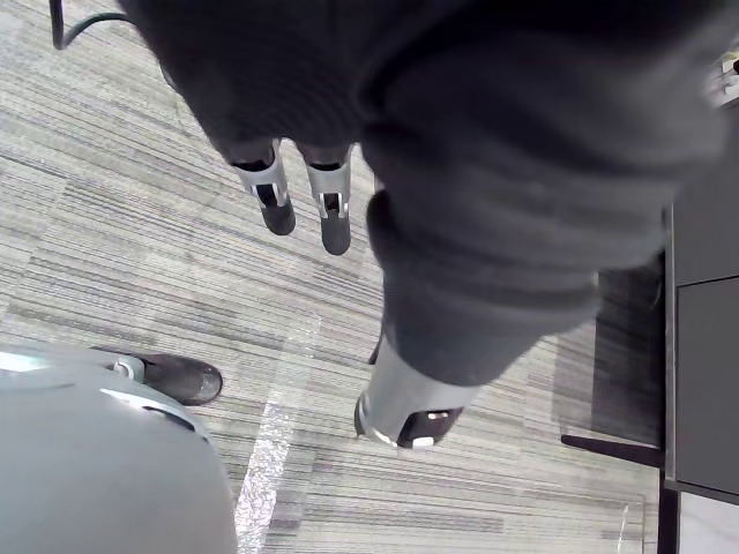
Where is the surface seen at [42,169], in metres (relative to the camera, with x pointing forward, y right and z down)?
(0.495, -0.483, -0.172)

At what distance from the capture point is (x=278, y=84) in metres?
0.072

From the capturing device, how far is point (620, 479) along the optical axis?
38.77 inches

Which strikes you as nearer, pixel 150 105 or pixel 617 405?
pixel 150 105

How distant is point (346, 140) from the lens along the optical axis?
0.088 metres

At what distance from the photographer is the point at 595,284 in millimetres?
66

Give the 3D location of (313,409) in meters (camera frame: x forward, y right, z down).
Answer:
(0.623, -0.117, 0.216)

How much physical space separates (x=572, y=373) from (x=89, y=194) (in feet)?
3.610

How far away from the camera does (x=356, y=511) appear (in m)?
0.636

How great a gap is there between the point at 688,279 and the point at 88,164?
1.182 meters

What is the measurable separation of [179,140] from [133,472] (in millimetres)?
566

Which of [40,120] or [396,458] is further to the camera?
[396,458]

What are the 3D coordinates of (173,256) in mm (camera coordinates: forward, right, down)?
(551, -324, -50)

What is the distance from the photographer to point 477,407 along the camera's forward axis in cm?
77.3

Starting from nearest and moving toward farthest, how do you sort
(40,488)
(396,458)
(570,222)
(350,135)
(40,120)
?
1. (570,222)
2. (350,135)
3. (40,488)
4. (40,120)
5. (396,458)

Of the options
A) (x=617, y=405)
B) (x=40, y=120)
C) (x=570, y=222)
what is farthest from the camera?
(x=617, y=405)

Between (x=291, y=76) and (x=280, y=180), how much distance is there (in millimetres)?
89

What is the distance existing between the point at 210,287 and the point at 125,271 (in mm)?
118

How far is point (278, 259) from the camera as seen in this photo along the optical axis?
0.619 meters

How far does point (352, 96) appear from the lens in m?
0.064

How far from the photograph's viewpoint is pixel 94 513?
0.492 feet

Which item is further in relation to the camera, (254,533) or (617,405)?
(617,405)

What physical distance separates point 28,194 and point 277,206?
1.828ft
